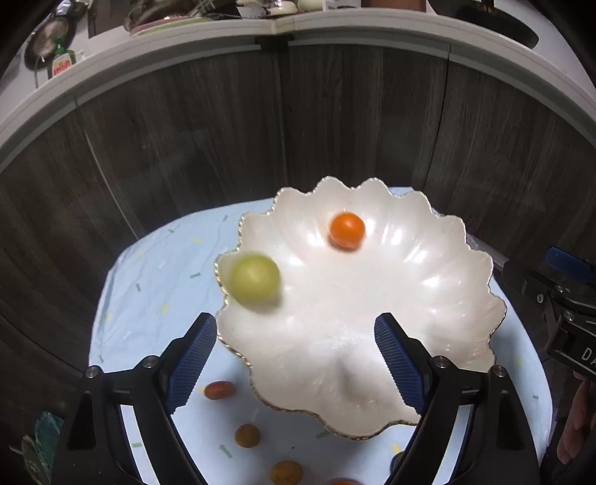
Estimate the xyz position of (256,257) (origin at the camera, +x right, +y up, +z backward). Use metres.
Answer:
(-0.035, -0.003, -0.204)

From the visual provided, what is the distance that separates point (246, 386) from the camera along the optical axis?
18.8 centimetres

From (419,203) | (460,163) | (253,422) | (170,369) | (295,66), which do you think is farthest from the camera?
(295,66)

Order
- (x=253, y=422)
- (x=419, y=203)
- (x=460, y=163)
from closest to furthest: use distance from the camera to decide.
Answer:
(x=253, y=422) → (x=419, y=203) → (x=460, y=163)

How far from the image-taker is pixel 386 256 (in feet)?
0.91

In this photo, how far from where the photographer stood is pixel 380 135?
15.15 inches

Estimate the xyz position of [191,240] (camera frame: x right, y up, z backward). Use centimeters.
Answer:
(-15.5, 2.0, -32.0)

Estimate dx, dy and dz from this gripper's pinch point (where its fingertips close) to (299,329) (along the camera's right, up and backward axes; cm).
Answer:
(0.5, -4.1, -9.0)

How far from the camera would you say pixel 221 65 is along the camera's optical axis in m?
0.33

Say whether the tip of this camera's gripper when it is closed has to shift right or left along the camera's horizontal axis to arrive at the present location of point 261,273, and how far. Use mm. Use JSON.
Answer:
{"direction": "left", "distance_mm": 29}

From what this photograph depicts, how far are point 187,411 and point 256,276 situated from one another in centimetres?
15.4

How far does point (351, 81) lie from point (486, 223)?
0.38m

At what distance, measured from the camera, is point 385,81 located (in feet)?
0.98

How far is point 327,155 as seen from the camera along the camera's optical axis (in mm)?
508

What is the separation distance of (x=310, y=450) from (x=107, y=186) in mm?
475

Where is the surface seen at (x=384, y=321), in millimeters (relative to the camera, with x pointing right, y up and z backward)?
(43, -32, -100)

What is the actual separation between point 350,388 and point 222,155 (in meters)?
0.49

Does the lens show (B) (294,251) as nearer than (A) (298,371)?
No

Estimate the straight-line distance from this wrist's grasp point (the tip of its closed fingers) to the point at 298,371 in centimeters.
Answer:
8.6

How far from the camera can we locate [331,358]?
19.8 cm

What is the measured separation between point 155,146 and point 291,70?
0.34 m

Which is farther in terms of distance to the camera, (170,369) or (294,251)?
(294,251)

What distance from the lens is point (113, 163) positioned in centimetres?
28.3

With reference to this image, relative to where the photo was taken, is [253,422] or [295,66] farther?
[295,66]

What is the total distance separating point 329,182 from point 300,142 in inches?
12.77

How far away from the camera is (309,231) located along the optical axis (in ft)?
0.94

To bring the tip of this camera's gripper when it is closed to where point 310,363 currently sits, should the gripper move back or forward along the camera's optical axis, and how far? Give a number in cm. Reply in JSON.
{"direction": "forward", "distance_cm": 6.3}
